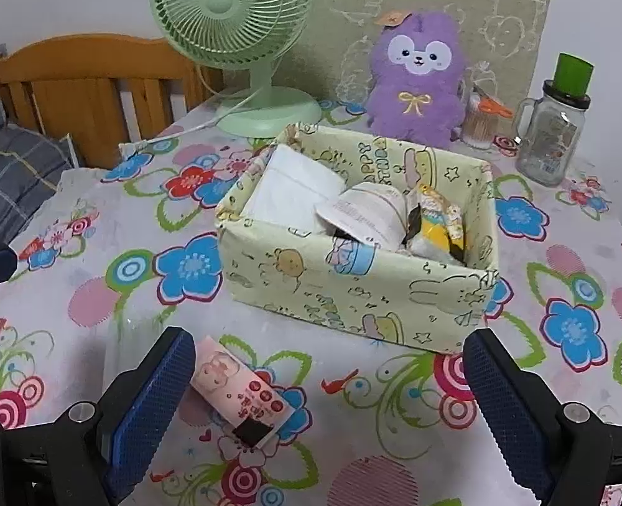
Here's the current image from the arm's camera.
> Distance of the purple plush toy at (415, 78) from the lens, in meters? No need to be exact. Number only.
0.47
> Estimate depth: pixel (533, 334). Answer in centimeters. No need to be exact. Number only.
30
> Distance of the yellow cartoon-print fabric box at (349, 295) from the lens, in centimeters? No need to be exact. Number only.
26
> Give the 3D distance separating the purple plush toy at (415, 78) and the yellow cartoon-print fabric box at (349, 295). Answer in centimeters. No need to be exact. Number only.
36
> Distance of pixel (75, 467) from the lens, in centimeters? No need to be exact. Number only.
6
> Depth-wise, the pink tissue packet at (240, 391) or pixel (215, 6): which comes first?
pink tissue packet at (240, 391)
